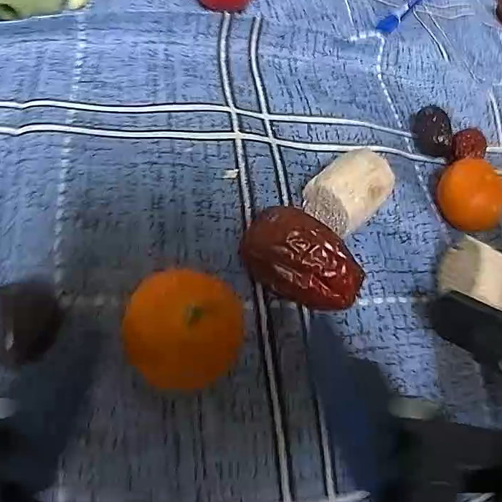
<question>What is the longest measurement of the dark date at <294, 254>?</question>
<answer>4 cm</answer>
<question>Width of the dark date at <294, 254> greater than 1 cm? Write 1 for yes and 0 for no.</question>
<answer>1</answer>
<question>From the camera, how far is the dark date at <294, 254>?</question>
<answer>14 cm</answer>
